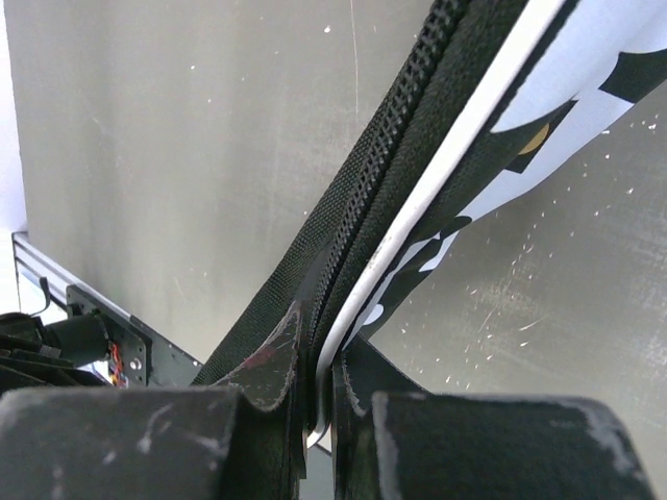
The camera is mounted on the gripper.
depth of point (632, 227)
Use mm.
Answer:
I'd estimate 193 millimeters.
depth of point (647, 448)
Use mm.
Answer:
I'd estimate 206 millimeters.
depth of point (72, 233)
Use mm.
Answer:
I'd estimate 550 millimeters.
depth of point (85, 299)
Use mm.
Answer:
I'd estimate 544 millimeters.
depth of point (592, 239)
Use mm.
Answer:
I'd estimate 203 millimeters.
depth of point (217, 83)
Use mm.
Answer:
I'd estimate 337 millimeters.
